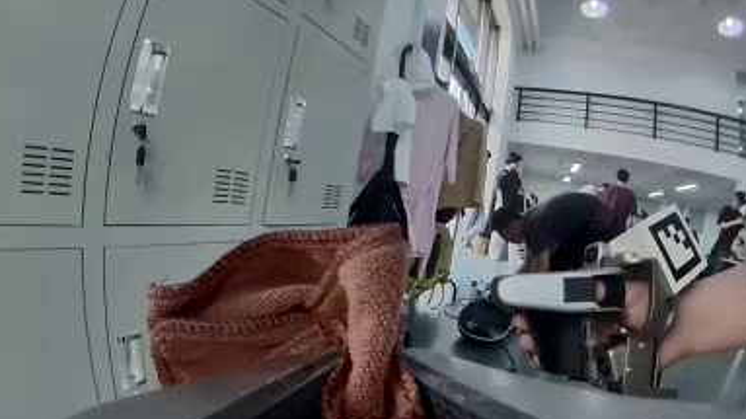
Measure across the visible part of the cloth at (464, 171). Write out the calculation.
Physical size ≈ 55.7 cm
Edges: (459, 208), (472, 117)
Size in pixels = √((472 − 459)² + (208 − 117)²) = 92 px
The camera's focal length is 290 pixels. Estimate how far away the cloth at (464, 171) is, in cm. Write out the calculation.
Distance from the camera = focal length × physical size / size in pixels = 290 × 55.7 / 92 = 175.6 cm
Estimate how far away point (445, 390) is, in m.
0.070
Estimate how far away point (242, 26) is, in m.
0.443
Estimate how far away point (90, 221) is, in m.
0.320
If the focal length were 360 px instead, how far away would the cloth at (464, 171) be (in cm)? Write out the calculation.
Distance from the camera = focal length × physical size / size in pixels = 360 × 55.7 / 92 = 218.0 cm
